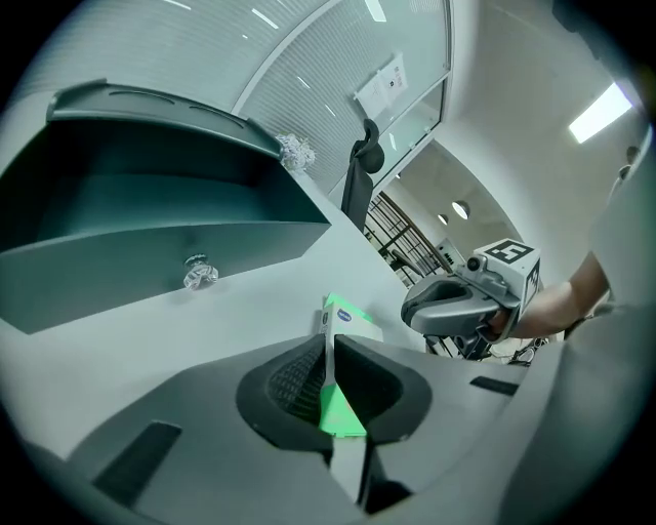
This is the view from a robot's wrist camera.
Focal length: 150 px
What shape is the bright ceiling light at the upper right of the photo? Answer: It is a long rectangle.
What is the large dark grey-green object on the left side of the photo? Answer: It is an open drawer with a clear, faceted knob.
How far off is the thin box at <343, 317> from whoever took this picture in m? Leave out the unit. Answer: 0.136
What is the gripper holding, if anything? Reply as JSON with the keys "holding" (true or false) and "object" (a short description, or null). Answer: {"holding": true, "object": "thin white and green box"}
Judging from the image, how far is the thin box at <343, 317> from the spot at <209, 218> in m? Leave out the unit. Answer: 0.156
